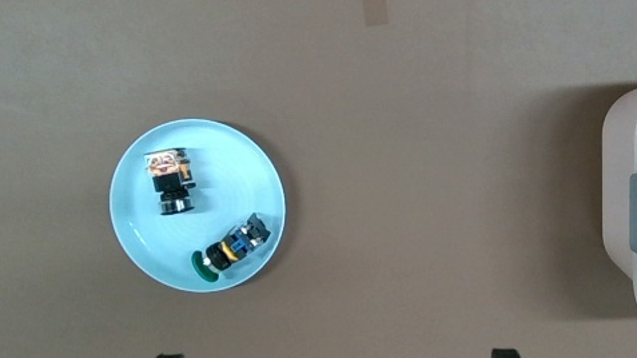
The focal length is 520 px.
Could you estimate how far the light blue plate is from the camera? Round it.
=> 55 cm.
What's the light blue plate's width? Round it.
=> 19 cm.
